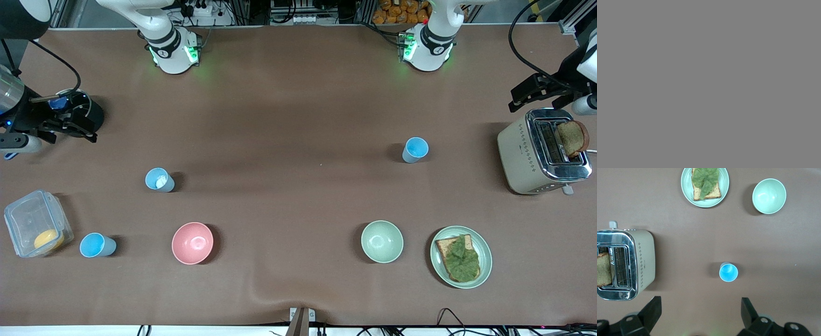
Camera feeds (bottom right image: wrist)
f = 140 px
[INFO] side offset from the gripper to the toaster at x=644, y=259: left 0.238m
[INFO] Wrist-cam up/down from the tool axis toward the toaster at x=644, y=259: up
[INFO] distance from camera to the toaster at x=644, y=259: 0.509m
